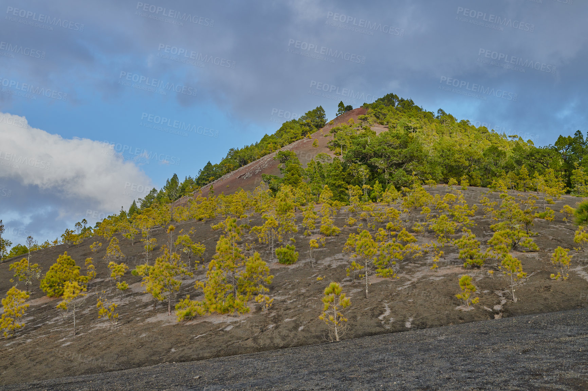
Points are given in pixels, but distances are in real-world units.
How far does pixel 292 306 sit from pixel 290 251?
11486 millimetres

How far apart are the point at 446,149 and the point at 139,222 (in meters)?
74.6

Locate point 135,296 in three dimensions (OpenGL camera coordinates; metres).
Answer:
(-16.46, -10.55, -31.36)

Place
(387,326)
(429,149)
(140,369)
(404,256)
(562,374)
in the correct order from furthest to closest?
(429,149)
(404,256)
(387,326)
(140,369)
(562,374)

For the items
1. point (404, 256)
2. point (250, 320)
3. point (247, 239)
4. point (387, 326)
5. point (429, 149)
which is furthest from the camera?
point (429, 149)

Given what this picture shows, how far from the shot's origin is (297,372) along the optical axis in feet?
36.7

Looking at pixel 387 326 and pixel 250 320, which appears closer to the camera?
pixel 387 326

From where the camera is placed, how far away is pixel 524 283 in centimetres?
2156

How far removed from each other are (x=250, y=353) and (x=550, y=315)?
15.9m

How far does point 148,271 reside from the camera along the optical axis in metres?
30.8

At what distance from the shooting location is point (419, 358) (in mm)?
11117

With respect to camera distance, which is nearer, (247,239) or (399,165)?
(247,239)

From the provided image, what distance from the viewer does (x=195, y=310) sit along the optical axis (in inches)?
907

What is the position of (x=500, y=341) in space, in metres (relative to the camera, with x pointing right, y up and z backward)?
(8.20, -5.81, -11.95)

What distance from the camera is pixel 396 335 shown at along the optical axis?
16.3 metres

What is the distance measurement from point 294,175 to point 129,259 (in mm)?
43655

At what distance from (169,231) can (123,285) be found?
6.99 m

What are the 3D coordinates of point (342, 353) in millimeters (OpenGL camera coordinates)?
(2180, -7123, -13570)

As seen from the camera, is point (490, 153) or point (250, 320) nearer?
point (250, 320)

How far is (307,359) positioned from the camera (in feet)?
43.1

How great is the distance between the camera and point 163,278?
81.8 feet

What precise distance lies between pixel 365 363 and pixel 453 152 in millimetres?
76414

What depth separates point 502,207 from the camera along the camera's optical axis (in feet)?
115
